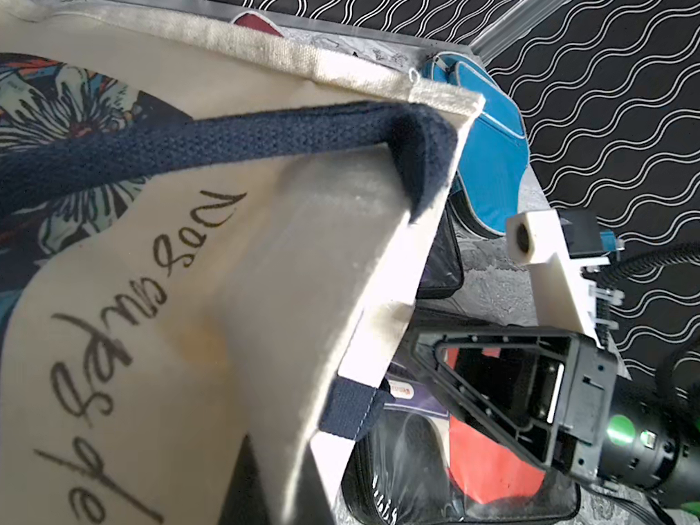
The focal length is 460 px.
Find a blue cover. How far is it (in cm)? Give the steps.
Position in the image: (493, 164)
Endpoints: (465, 57), (501, 236)
Size in the image = sqrt((501 - 465)**2 + (236 - 57)**2) = 183 px
Real size ~ 25.5 cm
Depth = focal length * real size / size in the image = 460 * 25.5 / 183 = 64.1 cm
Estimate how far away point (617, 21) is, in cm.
69.2
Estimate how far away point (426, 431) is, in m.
0.43
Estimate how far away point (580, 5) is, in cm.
73.3
